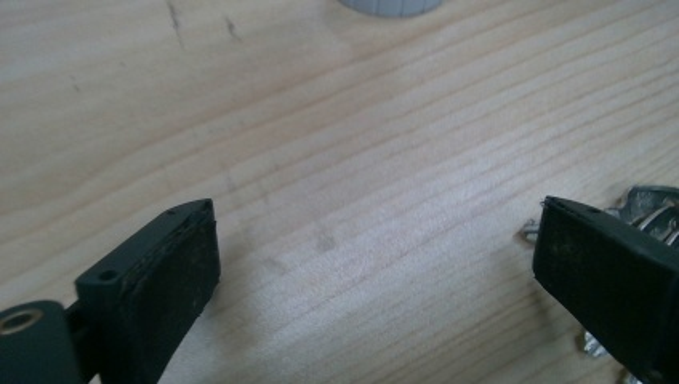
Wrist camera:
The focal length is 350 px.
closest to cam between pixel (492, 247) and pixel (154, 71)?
pixel (492, 247)
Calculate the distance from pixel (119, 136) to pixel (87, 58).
4.4 cm
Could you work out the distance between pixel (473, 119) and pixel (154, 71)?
12.1 cm
